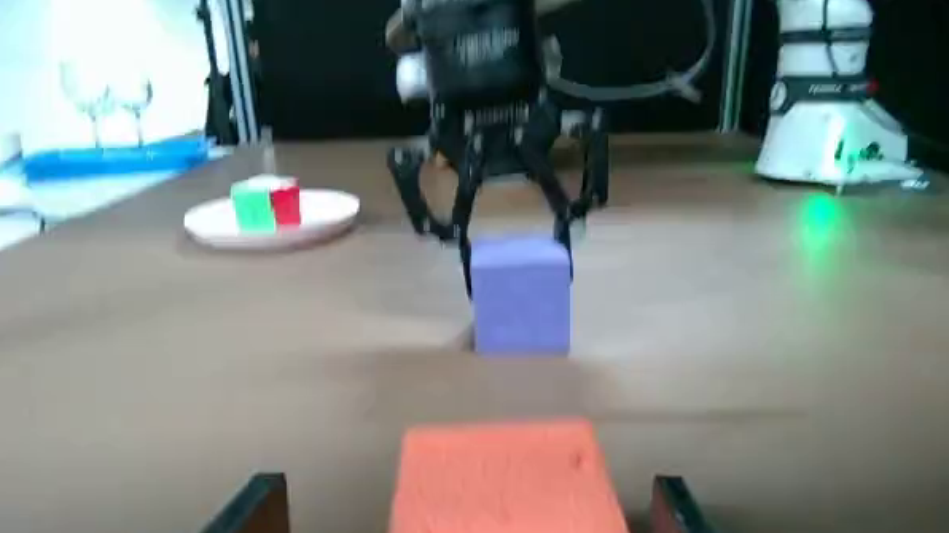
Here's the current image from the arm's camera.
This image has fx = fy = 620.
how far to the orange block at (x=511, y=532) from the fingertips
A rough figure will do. About 16 mm straight-line.
